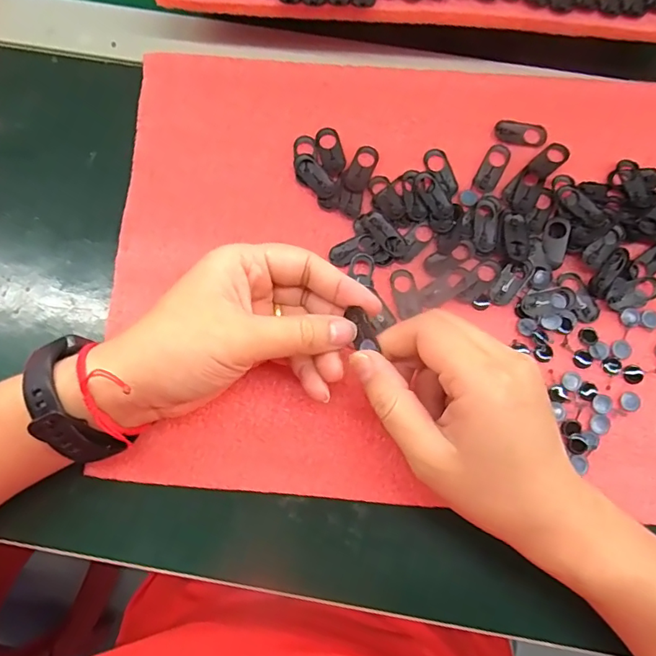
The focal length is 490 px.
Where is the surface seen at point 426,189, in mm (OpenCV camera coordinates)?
(59, -83, 294)

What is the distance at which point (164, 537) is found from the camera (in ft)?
0.884

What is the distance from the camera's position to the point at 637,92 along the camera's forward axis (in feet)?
1.003

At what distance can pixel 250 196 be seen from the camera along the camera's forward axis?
0.299 meters

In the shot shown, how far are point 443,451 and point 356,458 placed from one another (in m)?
0.070

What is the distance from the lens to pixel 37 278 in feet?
0.978

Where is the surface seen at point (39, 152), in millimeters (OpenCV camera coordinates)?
(-183, -111, 312)

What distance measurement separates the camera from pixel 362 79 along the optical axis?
311mm

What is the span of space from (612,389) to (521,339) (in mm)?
57

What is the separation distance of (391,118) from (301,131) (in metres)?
0.057

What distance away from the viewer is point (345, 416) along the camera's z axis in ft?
0.906

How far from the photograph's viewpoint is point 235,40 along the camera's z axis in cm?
33.3

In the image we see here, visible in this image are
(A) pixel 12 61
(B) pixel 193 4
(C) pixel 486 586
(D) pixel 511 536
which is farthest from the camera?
(A) pixel 12 61

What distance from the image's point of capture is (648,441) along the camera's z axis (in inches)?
10.74

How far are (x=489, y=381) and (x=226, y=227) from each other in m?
0.178

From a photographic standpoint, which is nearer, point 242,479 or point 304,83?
point 242,479

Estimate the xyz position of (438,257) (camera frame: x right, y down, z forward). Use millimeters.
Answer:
(65, -42, 291)

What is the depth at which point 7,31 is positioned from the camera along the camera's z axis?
328 mm

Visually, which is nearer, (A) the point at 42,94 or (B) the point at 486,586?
(B) the point at 486,586

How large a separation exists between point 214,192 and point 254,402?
12.9cm

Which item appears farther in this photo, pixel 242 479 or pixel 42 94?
pixel 42 94

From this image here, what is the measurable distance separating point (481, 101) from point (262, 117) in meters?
0.137

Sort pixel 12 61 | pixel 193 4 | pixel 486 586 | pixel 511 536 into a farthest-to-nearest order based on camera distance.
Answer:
pixel 12 61 → pixel 193 4 → pixel 486 586 → pixel 511 536
